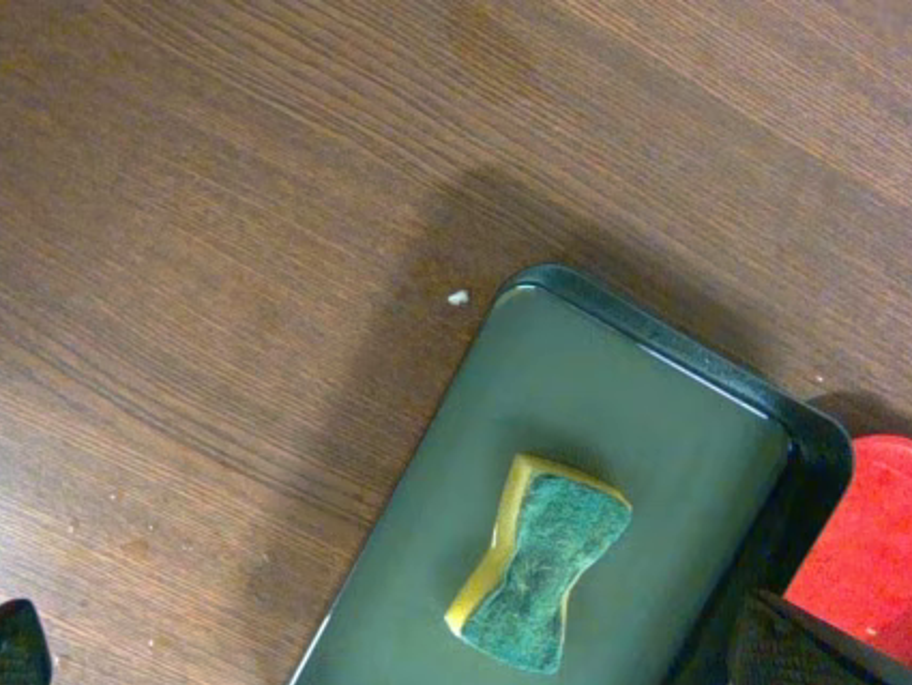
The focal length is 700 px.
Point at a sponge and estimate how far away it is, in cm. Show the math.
Location: (561, 512)
Endpoints: (494, 658), (580, 473)
Apparent size = sqrt((580 - 494)^2 + (658 - 473)^2) = 204 px
Actual size: about 9.7 cm
Distance from the camera = focal length * actual size / apparent size = 700 * 9.7 / 204 = 33.3 cm
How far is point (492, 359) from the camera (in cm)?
34.1
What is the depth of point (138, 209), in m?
0.32
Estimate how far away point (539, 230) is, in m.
0.34
